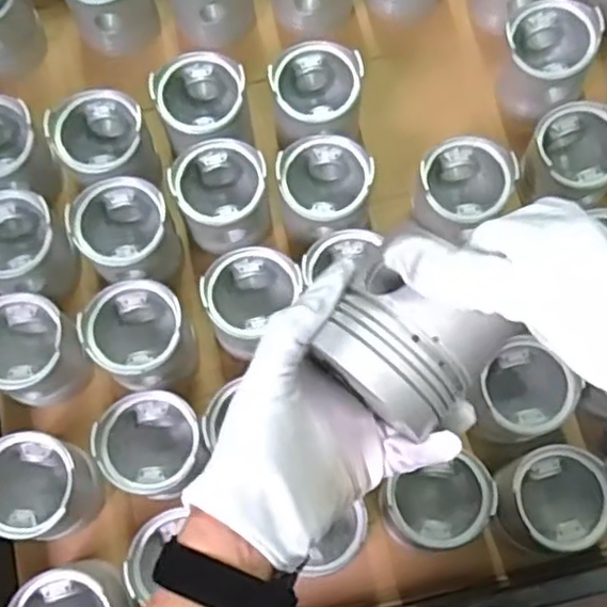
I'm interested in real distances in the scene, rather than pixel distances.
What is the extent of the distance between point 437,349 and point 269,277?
34.8cm

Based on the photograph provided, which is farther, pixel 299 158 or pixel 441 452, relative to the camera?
pixel 299 158

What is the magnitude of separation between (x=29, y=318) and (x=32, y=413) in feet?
0.30

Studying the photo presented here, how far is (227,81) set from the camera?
2.428 feet

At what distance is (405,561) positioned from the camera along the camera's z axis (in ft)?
2.12

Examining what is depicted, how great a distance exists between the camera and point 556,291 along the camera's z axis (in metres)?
0.34

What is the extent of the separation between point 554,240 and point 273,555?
19.7 centimetres

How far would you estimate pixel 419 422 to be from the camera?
372 mm

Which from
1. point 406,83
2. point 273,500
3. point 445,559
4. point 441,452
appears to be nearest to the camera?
point 273,500

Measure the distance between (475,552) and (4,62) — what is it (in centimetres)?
66.6

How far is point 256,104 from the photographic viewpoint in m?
0.78

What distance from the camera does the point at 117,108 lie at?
721 mm

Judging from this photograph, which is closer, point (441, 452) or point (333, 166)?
point (441, 452)

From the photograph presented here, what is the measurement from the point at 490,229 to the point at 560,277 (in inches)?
1.60

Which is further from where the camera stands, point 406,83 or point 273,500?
point 406,83

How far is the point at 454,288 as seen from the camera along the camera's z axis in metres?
0.35

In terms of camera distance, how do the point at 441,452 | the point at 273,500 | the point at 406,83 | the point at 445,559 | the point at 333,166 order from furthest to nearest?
the point at 406,83 → the point at 333,166 → the point at 445,559 → the point at 441,452 → the point at 273,500

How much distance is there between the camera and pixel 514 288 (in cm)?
34.9

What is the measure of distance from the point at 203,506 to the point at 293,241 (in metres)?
0.42

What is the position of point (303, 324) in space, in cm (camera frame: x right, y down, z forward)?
(0.0, 1.1, 36.9)

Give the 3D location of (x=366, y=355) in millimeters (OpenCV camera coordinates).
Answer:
(31, 26, 362)

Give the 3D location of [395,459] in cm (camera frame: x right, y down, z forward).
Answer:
(5.0, 8.5, 40.3)

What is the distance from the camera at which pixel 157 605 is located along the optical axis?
13.21 inches
